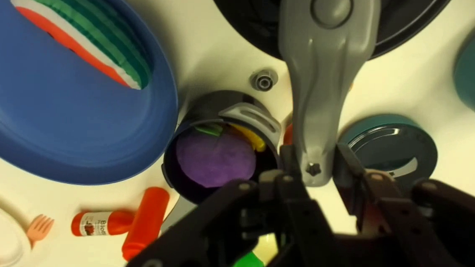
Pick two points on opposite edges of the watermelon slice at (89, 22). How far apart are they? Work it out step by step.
Physical size ≈ 5.3 cm
Opposite edges: (70, 49), (104, 2)
Size in pixels = √((104 - 70)² + (49 - 2)²) = 58 px
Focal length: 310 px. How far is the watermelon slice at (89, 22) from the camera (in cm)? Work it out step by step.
Depth = focal length · physical size / size in pixels = 310 · 5.3 / 58 = 28.3 cm
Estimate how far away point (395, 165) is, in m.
0.359
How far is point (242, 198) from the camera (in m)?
0.112
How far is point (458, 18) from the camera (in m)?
0.306
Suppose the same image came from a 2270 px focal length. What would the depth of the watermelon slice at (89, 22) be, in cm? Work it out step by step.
Depth = focal length · physical size / size in pixels = 2270 · 5.3 / 58 = 207.4 cm
